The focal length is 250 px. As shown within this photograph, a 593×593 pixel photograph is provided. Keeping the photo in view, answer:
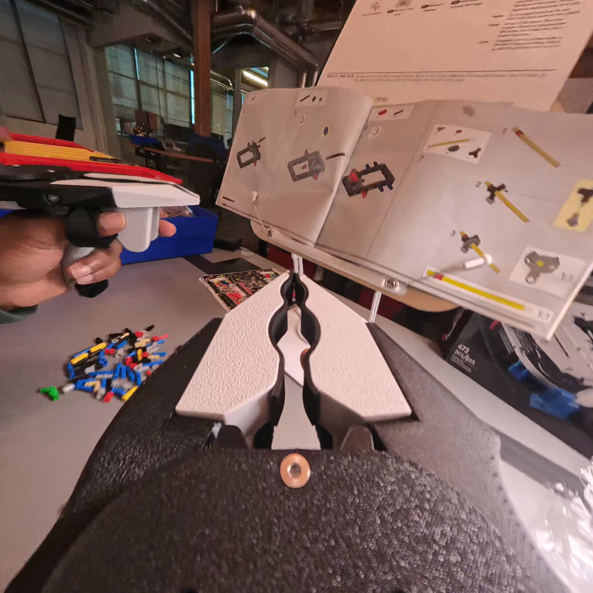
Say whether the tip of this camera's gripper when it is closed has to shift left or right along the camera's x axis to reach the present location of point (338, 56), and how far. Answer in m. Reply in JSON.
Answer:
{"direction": "right", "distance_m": 0.060}

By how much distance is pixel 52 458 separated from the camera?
0.22 m

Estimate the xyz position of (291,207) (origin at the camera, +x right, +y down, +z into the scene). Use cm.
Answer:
(-0.8, -12.8, 35.7)

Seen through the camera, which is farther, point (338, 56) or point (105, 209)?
point (338, 56)

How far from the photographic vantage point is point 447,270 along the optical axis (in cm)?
25.9

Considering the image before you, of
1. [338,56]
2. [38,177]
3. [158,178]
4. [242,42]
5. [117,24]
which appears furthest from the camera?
[117,24]

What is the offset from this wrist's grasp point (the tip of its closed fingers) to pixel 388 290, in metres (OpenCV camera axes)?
(0.106, 0.008, 0.133)

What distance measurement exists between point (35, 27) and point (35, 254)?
322.86 inches

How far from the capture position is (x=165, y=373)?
0.243ft

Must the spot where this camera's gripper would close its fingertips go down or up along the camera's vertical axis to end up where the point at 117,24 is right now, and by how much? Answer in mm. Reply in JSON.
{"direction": "up", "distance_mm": 4937}

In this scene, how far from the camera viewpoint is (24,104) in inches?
193.63

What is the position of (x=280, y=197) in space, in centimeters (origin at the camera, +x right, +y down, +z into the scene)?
(-2.4, -14.9, 37.2)

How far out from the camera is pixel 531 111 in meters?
0.23

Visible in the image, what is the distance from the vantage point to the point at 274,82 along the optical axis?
165.74 inches

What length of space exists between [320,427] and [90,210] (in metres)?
0.30

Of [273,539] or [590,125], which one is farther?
[590,125]

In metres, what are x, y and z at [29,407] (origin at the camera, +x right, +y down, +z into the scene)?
(-0.271, 0.112, 0.252)

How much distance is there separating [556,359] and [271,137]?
504 millimetres

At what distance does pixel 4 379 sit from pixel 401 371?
40.9 cm

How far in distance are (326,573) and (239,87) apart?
6.48 m

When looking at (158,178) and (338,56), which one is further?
(158,178)

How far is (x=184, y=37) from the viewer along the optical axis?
4.16m

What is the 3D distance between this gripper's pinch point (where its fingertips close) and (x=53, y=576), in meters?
0.13

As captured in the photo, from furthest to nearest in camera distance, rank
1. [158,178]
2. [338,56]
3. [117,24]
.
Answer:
[117,24] → [158,178] → [338,56]

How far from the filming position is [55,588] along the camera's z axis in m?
0.04

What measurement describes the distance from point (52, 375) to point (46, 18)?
27.165ft

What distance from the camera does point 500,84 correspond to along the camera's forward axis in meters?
0.26
